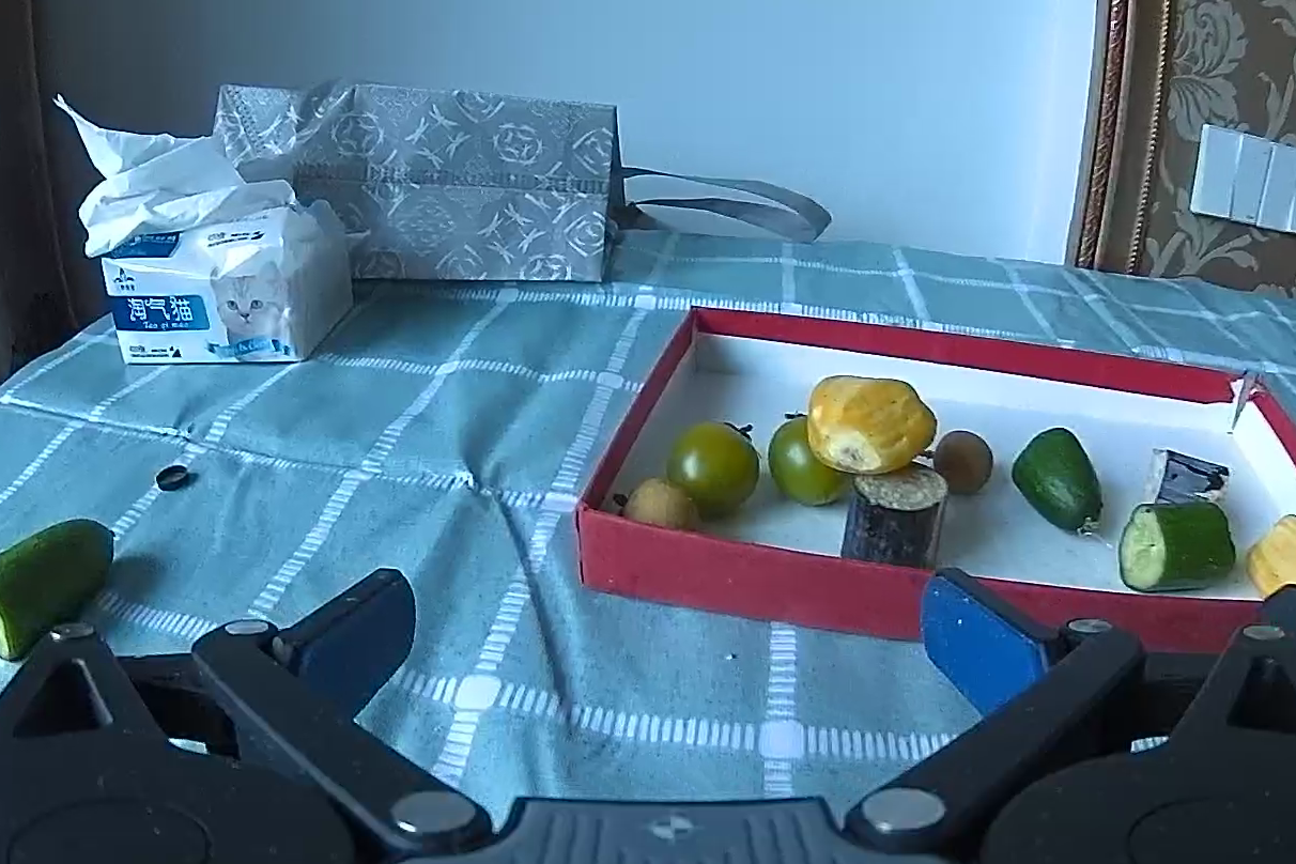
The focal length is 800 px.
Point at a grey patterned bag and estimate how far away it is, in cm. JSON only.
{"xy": [444, 186], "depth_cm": 49.9}
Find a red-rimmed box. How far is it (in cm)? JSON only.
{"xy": [729, 365], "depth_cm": 40.8}
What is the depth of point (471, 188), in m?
0.501
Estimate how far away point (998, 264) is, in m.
0.609
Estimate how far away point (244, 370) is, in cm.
40.0
